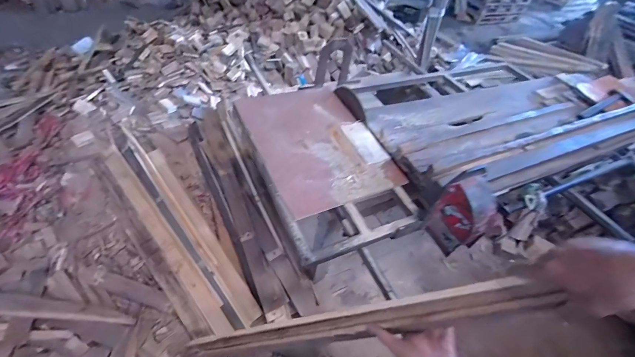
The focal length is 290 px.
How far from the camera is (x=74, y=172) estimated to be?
141.4cm

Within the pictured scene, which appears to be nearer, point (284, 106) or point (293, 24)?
point (284, 106)

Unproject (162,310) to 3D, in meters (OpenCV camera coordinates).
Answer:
(-0.681, 0.581, 1.244)

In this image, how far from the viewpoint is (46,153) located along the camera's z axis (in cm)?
148.0

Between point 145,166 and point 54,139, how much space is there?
0.659 m

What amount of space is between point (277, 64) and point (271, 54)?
105mm

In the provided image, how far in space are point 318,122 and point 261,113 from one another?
21.8 cm

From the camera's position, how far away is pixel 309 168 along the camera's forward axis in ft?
2.952

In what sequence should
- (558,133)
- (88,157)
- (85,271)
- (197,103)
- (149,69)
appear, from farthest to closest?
(149,69) → (197,103) → (88,157) → (85,271) → (558,133)

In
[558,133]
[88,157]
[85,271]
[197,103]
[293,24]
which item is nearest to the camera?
[558,133]

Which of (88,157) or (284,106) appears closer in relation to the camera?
(284,106)

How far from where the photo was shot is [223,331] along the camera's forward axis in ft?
3.767

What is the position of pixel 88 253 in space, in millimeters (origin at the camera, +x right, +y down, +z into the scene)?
(-1023, 336, 1262)

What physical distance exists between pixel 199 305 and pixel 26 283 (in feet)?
2.364

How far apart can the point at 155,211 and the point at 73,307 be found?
18.60 inches

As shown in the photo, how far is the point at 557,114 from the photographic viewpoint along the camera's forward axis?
1193 mm

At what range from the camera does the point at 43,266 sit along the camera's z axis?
122.4 cm

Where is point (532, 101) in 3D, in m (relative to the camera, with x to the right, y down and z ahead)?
(1.034, -0.371, 1.393)

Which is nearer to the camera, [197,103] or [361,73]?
[197,103]

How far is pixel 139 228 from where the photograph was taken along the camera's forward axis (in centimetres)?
131.9

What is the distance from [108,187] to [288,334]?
122.2 cm

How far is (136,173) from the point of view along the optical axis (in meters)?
1.380

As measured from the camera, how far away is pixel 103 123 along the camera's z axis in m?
1.533
